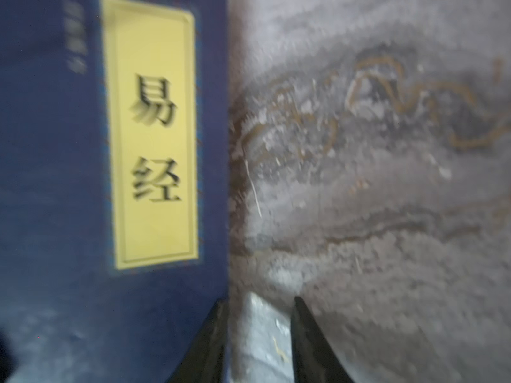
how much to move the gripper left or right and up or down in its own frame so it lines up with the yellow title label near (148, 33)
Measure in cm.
left by 4.1 cm, then up by 10.0 cm
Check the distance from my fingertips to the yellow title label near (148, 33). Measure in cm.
11.2 cm
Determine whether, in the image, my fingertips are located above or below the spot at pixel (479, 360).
above
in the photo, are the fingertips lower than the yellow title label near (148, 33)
yes
